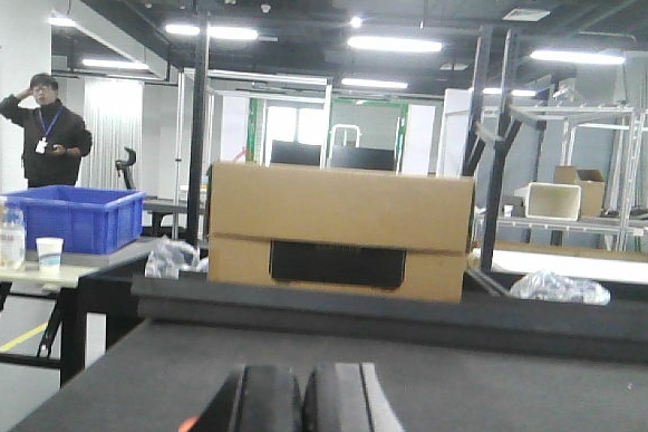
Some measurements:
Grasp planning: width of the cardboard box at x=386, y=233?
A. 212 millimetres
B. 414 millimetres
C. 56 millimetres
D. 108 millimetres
A
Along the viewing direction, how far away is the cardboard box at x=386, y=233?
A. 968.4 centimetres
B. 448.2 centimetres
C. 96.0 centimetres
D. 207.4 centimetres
C
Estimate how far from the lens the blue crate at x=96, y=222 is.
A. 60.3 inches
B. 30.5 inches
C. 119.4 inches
A
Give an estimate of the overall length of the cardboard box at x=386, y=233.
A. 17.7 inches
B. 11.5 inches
A
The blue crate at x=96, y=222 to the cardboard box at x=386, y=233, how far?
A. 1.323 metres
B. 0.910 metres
B
